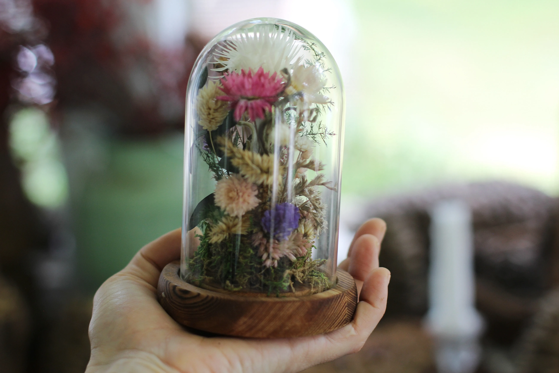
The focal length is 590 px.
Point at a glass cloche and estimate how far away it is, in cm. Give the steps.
Location: (263, 163)
Edges: (259, 293), (268, 20)
Span in pixels = √((268 - 259)² + (293 - 20)²) = 273 px
True span ≈ 13.7 cm
Distance from the camera = focal length × true span / span in pixels = 590 × 13.7 / 273 = 29.6 cm
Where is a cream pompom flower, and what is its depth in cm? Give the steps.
Location: (260, 50)
Edges: (216, 55), (300, 45)
Span in pixels = √((300 - 216)² + (55 - 45)²) = 85 px
True span ≈ 4.3 cm
Distance from the camera = focal length × true span / span in pixels = 590 × 4.3 / 85 = 29.8 cm
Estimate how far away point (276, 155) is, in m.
0.291
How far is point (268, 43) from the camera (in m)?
0.297
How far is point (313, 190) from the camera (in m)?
0.304
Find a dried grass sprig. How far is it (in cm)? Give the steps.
Location: (252, 164)
Edges: (217, 141), (280, 179)
Span in pixels = √((280 - 217)² + (179 - 141)²) = 74 px
True span ≈ 3.6 cm
Distance from the camera = focal length × true span / span in pixels = 590 × 3.6 / 74 = 28.7 cm
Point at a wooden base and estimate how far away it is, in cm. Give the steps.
Location: (256, 309)
Edges: (158, 301), (353, 312)
Span in pixels = √((353 - 158)² + (312 - 301)²) = 195 px
True span ≈ 9.1 cm
Distance from the camera = focal length × true span / span in pixels = 590 × 9.1 / 195 = 27.5 cm
